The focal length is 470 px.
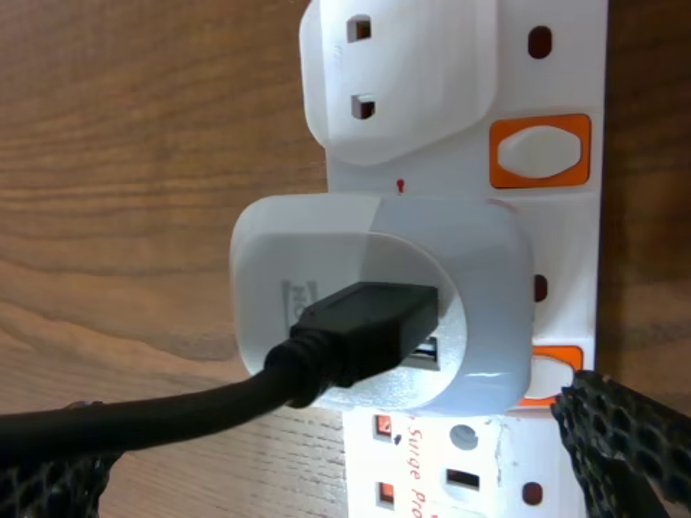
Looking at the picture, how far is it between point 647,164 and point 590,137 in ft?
0.079

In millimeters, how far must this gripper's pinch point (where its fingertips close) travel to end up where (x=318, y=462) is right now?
94

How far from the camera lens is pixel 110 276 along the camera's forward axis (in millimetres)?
205

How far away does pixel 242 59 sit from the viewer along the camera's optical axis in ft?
0.512

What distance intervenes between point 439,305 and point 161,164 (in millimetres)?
137

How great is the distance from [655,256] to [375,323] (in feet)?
0.308

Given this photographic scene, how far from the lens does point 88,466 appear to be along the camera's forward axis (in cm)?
8.9

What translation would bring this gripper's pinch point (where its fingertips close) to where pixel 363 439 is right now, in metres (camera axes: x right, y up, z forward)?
(0.012, -0.019, 0.044)

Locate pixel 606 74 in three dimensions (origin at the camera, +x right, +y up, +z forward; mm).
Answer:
(64, 46, 119)

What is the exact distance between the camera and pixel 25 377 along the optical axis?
0.249 meters

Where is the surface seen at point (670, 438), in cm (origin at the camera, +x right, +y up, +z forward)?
(4.8, -2.6, 7.2)

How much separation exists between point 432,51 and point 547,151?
0.113 feet

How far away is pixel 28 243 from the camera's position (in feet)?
0.737

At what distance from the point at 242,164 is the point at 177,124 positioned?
0.108 feet

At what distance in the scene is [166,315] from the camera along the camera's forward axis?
0.195 metres

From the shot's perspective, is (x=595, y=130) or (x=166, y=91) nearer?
(x=595, y=130)

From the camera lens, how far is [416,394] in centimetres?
9.2

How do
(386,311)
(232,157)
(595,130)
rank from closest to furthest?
1. (386,311)
2. (595,130)
3. (232,157)

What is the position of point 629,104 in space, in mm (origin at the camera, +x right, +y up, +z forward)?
(69, 38, 118)

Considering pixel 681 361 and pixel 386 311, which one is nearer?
pixel 386 311

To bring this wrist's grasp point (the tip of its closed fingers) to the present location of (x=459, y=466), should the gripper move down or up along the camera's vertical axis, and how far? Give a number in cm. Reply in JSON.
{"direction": "down", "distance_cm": 2.1}

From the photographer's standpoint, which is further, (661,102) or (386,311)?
(661,102)

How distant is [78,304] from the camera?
0.218 metres

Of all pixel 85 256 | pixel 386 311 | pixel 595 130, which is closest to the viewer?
pixel 386 311

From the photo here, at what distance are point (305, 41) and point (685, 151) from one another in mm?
95

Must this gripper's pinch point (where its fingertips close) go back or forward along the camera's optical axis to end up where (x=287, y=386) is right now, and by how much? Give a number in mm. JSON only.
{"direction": "back", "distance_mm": 39}

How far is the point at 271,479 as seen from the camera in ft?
0.620
